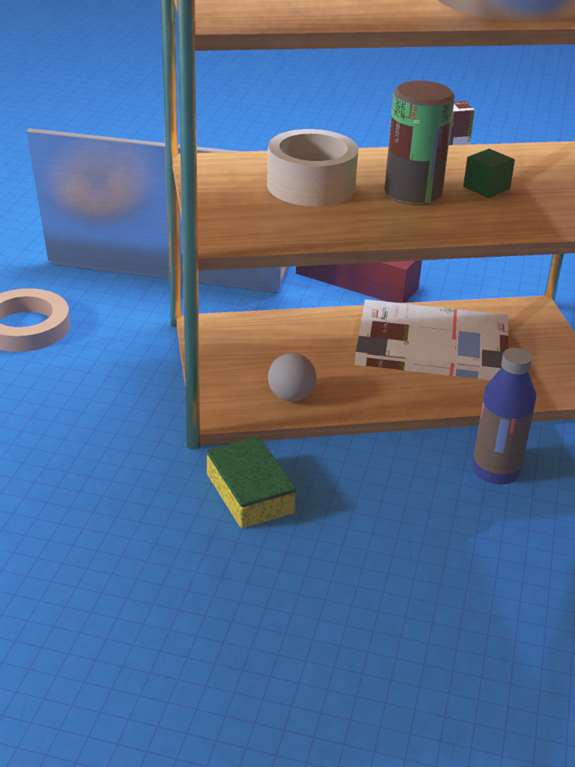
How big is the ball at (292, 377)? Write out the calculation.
True size: about 5.6 cm
Edge pixels: (270, 366), (313, 387)
Apparent size = sqrt((313 - 270)^2 + (387 - 366)^2) = 48 px
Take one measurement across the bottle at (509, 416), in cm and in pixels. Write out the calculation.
True size: about 5.3 cm
Edge pixels: (481, 411), (531, 421)
Apparent size = sqrt((531 - 481)^2 + (421 - 411)^2) = 51 px
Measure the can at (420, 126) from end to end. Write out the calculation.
True size: about 13.2 cm
Edge pixels: (413, 204), (425, 81)
Apparent size = sqrt((425 - 413)^2 + (204 - 81)^2) = 124 px
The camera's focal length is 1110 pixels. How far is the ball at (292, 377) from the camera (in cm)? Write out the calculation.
Depth = focal length * true size / apparent size = 1110 * 5.6 / 48 = 129.5 cm
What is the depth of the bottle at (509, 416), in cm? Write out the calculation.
Depth = focal length * true size / apparent size = 1110 * 5.3 / 51 = 115.4 cm
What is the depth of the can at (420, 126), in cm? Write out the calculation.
Depth = focal length * true size / apparent size = 1110 * 13.2 / 124 = 118.2 cm
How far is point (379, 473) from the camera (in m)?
1.229
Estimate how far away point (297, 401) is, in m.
1.309
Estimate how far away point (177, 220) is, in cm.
137.0
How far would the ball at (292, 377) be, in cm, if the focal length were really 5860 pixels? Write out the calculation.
Depth = focal length * true size / apparent size = 5860 * 5.6 / 48 = 683.7 cm
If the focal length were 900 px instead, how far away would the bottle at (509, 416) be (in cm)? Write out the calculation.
Depth = focal length * true size / apparent size = 900 * 5.3 / 51 = 93.5 cm
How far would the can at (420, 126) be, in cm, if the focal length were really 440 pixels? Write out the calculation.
Depth = focal length * true size / apparent size = 440 * 13.2 / 124 = 46.8 cm
